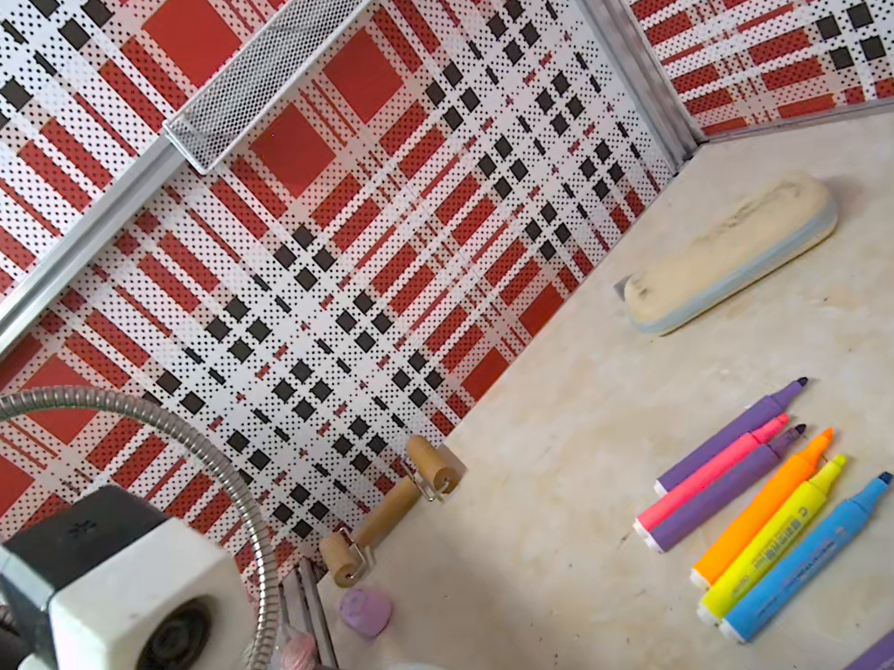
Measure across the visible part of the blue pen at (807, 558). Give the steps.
Physical span ≈ 12.3 cm
Opposite edges: (728, 637), (892, 475)
Apparent span = sqrt((892 - 728)^2 + (637 - 475)^2) = 231 px
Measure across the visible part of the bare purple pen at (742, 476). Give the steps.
Physical span ≈ 12.1 cm
Opposite edges: (650, 547), (805, 429)
Apparent span = sqrt((805 - 650)^2 + (547 - 429)^2) = 195 px
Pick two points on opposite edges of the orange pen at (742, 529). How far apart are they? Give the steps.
Physical span ≈ 12.5 cm
Opposite edges: (693, 583), (833, 430)
Apparent span = sqrt((833 - 693)^2 + (583 - 430)^2) = 207 px
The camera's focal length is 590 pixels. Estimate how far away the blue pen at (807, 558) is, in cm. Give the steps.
Depth = focal length * physical span / apparent span = 590 * 12.3 / 231 = 31.4 cm
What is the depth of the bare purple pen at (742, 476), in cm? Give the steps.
Depth = focal length * physical span / apparent span = 590 * 12.1 / 195 = 36.6 cm
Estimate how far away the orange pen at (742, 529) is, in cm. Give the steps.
Depth = focal length * physical span / apparent span = 590 * 12.5 / 207 = 35.6 cm
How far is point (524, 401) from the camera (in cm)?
65.2
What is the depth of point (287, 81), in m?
0.592
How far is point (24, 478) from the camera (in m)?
0.643
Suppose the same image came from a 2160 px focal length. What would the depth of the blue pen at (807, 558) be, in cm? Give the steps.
Depth = focal length * physical span / apparent span = 2160 * 12.3 / 231 = 115.0 cm
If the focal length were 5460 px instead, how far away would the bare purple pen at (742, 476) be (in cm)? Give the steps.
Depth = focal length * physical span / apparent span = 5460 * 12.1 / 195 = 338.8 cm
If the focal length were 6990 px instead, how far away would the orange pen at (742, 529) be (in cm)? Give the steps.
Depth = focal length * physical span / apparent span = 6990 * 12.5 / 207 = 422.1 cm
